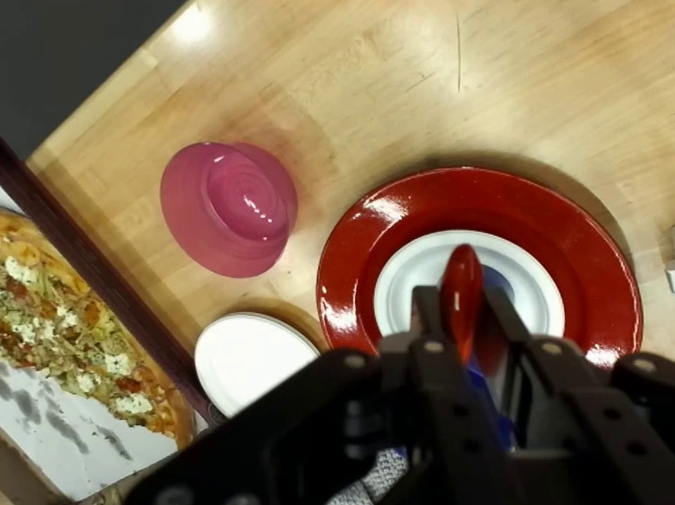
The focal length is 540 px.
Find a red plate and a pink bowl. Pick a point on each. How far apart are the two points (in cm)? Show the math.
Red plate: at (445, 199), depth ≈ 40.8 cm
Pink bowl: at (227, 187), depth ≈ 47.8 cm
Gap across the image ≈ 18.2 cm
Depth gap = 47.8 - 40.8 = 7.0 cm
Straight-line distance = √(gap across the image² + depth gap²) = √(18.2² + 7.0²) = 19.5 cm
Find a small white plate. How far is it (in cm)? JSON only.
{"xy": [250, 353], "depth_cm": 55.4}
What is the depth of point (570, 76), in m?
0.36
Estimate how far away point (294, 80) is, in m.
0.42
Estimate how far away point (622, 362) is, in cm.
12.6
